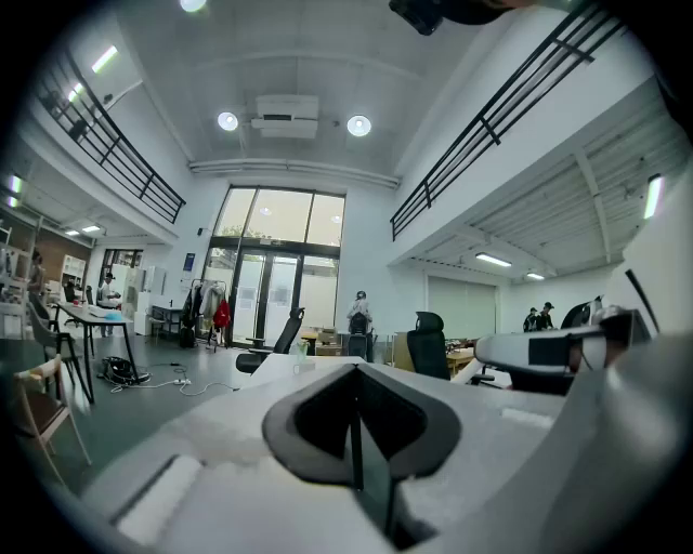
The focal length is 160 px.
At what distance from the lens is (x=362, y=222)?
3.716 metres

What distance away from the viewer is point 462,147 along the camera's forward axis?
1.511m

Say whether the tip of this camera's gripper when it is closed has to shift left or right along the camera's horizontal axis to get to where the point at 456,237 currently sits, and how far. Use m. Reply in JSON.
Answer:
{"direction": "right", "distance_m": 1.746}

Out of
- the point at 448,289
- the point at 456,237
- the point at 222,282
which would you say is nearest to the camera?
the point at 456,237

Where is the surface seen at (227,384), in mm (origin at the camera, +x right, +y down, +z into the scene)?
(-1634, 1405, 1666)

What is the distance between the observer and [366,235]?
3.679 metres

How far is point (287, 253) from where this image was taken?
359.7 cm

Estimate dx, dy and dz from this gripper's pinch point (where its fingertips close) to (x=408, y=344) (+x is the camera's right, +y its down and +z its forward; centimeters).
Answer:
(38.5, 38.0, 91.0)

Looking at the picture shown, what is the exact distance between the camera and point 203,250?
2976mm

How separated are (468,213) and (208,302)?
449.9 centimetres

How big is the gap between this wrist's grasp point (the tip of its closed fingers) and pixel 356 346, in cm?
257.1

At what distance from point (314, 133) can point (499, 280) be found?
676.0 cm

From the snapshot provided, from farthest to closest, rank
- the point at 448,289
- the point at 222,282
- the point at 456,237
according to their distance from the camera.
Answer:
1. the point at 448,289
2. the point at 222,282
3. the point at 456,237

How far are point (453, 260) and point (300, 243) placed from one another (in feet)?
11.938

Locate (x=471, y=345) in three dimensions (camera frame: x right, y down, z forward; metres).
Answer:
(3.389, 1.836, 3.772)

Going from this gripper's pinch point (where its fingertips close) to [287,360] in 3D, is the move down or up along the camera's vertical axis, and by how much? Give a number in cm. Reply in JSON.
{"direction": "down", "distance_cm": 47.1}

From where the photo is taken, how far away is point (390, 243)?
3.727m

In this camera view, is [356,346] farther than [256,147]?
No

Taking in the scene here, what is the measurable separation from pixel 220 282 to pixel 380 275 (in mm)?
3495

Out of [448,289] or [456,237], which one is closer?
[456,237]

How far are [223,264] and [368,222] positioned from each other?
358.6 centimetres

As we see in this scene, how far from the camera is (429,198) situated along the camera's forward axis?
2411mm

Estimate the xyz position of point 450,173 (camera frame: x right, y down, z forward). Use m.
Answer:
(1.416, -1.498, 1.843)

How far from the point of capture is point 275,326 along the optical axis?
3306 millimetres

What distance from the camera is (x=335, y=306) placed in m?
3.495

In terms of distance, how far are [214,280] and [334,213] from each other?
10.321ft

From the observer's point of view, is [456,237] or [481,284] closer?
[456,237]
